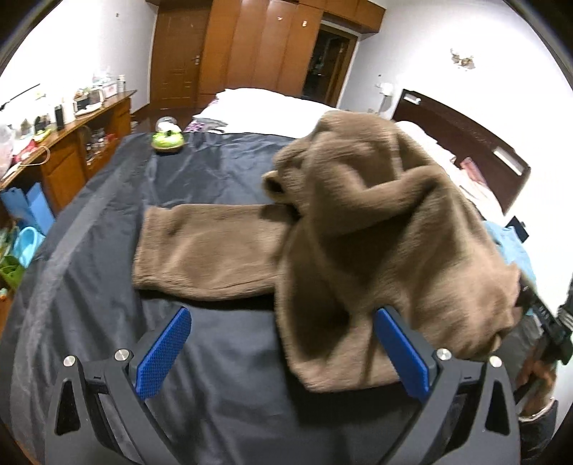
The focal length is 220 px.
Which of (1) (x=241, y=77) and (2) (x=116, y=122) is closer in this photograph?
(2) (x=116, y=122)

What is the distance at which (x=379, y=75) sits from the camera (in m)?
2.206

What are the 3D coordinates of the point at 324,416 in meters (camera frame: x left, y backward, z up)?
(-0.036, -0.141, -0.144)

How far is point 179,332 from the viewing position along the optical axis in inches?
3.65

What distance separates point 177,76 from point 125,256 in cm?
389.3

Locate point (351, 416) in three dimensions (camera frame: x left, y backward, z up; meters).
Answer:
(-0.061, -0.142, -0.150)

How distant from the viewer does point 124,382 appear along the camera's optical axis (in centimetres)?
4.6

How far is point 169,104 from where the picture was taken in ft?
9.293

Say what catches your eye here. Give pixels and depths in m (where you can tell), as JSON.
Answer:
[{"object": "brown fleece garment", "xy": [376, 229]}, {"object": "dark bed cover", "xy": [215, 172], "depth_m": 0.352}, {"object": "wooden sideboard", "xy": [72, 150]}]

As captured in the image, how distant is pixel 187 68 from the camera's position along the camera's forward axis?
2.420m

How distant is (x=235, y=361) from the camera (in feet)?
0.538

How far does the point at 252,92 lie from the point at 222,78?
61.09 inches

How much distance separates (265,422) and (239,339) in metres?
0.078

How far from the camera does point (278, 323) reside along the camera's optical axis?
7.76 inches

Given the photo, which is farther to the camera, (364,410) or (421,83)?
(421,83)

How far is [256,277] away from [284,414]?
0.416ft

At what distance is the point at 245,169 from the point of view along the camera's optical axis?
0.377 m

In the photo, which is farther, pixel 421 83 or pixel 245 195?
pixel 421 83
